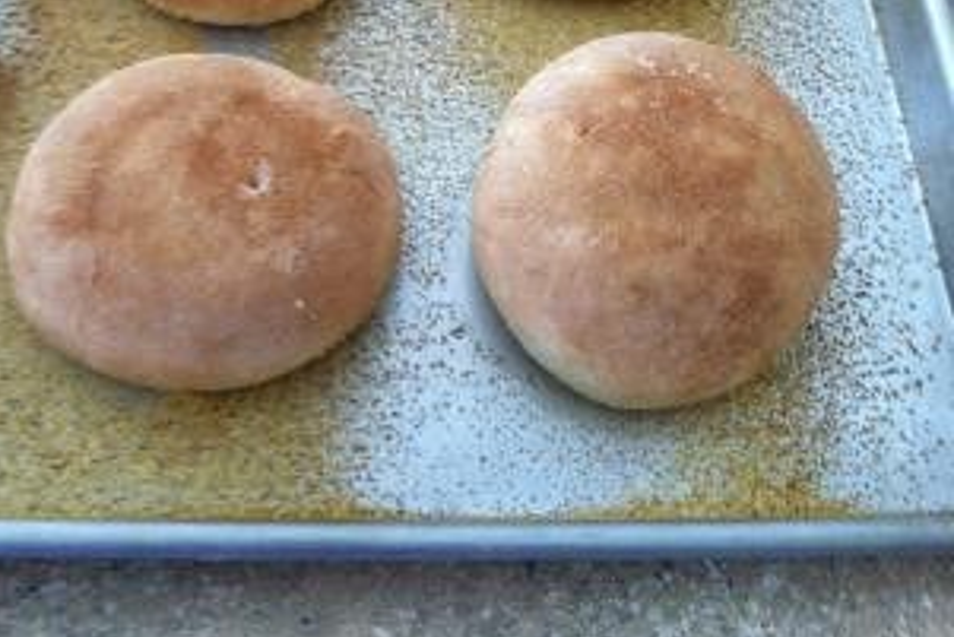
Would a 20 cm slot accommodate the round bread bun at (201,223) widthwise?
Yep.
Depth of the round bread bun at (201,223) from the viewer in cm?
60.4 cm from the camera.
